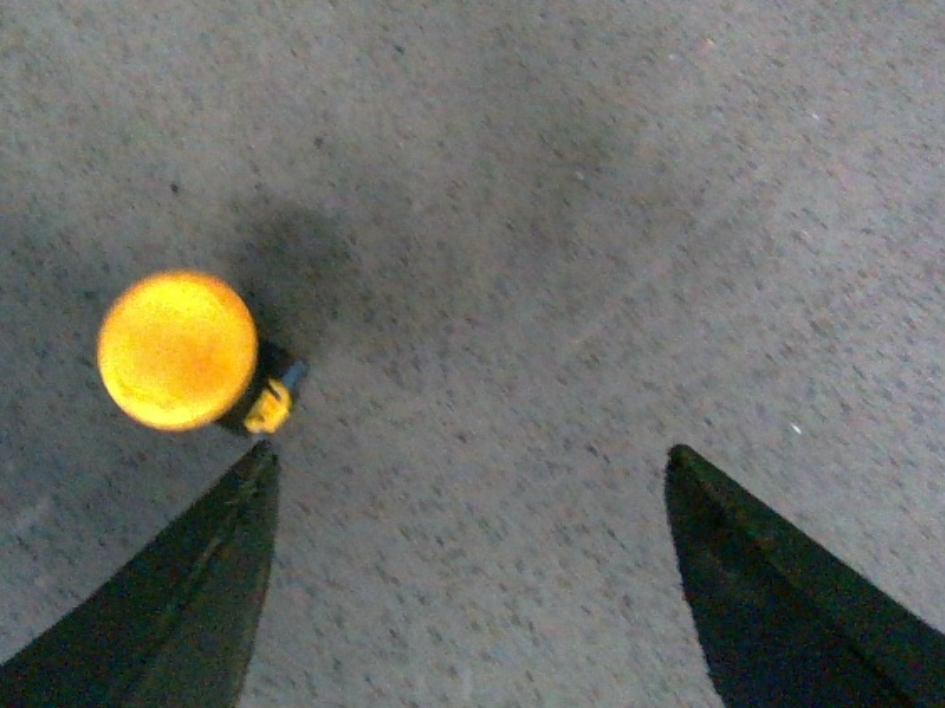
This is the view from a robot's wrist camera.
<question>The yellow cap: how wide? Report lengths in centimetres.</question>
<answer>4 centimetres</answer>
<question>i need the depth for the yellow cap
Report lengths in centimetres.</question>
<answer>16 centimetres</answer>
